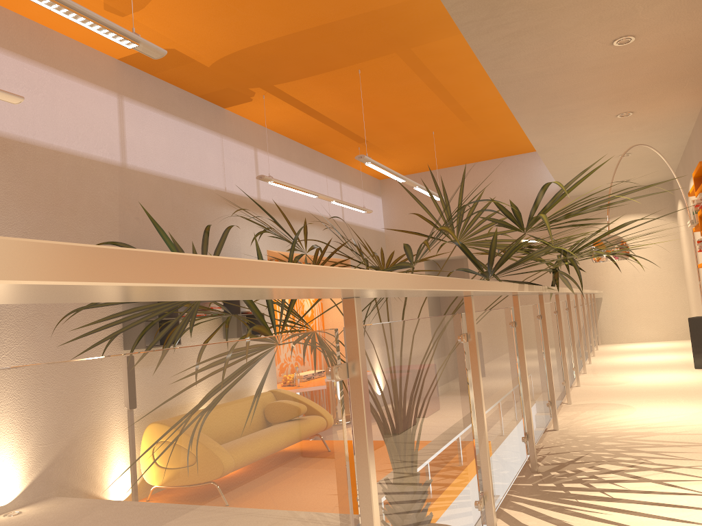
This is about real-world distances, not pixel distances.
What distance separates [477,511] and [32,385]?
1752 mm

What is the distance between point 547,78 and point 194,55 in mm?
3323

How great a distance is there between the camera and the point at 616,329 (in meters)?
10.2

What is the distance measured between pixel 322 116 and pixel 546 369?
512 centimetres

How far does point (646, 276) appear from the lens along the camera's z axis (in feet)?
33.1

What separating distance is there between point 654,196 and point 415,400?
32.5ft

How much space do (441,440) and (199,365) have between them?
43.4 inches

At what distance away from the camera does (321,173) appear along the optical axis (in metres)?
9.72

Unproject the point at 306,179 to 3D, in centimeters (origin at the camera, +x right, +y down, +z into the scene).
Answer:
(-67, -127, 923)

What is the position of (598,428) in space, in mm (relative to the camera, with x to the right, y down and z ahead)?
(1559, 1044, 3835)

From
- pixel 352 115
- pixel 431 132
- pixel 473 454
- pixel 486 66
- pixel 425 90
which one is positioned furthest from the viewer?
pixel 431 132

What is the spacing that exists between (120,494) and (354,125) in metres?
8.18

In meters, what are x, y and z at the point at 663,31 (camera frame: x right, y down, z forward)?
(2.15, -1.60, 4.18)

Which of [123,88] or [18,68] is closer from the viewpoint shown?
[18,68]

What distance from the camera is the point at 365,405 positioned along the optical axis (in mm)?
1199

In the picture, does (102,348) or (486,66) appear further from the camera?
(102,348)

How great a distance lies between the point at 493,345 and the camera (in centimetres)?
256

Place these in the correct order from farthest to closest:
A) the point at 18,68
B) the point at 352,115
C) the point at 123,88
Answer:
the point at 352,115, the point at 123,88, the point at 18,68

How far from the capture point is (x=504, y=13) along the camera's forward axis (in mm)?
3726

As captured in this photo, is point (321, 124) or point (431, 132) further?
point (431, 132)

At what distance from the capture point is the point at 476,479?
205 centimetres

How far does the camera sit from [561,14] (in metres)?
3.80

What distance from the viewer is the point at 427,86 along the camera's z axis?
730 cm
